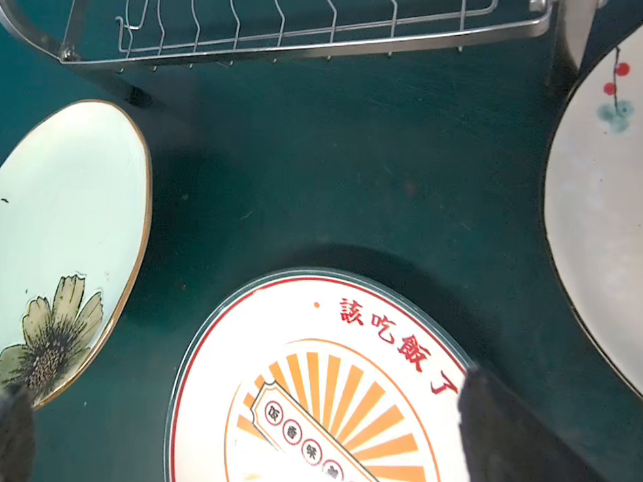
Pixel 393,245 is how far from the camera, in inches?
around 10.9in

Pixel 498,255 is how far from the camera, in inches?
around 10.2in

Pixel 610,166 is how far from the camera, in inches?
around 9.4in

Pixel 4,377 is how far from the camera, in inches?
around 10.3in

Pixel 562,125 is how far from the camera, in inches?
around 9.4in

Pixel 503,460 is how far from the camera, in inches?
around 3.9in

